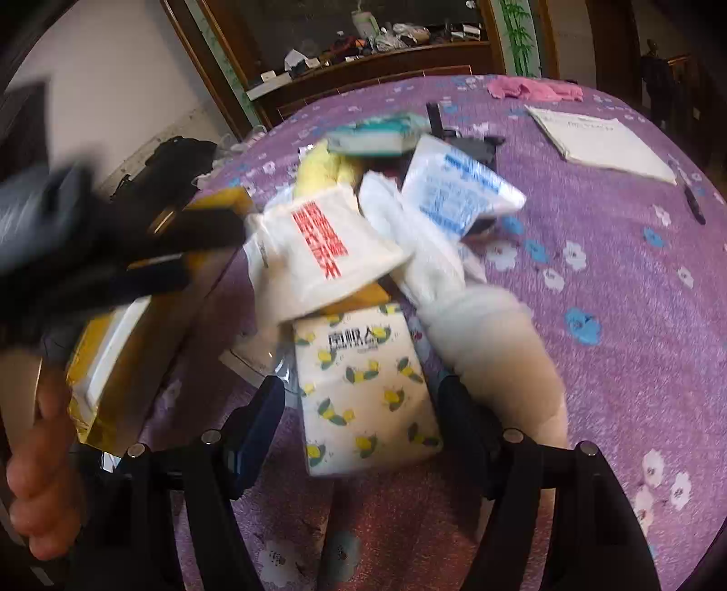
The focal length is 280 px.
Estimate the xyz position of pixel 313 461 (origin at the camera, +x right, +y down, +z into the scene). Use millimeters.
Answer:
(-19, 60, 95)

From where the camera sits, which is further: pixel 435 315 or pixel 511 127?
pixel 511 127

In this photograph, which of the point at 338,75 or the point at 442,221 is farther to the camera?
the point at 338,75

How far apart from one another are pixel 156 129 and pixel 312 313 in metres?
1.799

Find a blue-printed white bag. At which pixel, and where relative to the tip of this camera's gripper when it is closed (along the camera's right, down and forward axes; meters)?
[458,191], offset (0.049, -0.095, 0.001)

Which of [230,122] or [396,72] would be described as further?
[230,122]

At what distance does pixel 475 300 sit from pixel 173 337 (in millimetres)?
229

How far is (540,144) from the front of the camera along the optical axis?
22.8 centimetres

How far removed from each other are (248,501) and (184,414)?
0.290 feet

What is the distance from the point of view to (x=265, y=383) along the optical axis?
0.335 feet

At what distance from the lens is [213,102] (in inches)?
52.12

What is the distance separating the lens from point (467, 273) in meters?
0.133

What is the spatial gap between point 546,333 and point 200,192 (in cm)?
56.6

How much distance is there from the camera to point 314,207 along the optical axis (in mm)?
145

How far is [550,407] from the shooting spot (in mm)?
77

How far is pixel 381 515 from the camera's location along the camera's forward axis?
0.319ft

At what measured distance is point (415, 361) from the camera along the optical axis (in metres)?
0.116

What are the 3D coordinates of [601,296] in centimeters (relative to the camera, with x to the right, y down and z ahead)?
(14.2, -0.5, 12.1)

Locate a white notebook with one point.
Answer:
(599,141)

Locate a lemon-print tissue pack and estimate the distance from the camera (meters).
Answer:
(363, 391), 0.109 meters
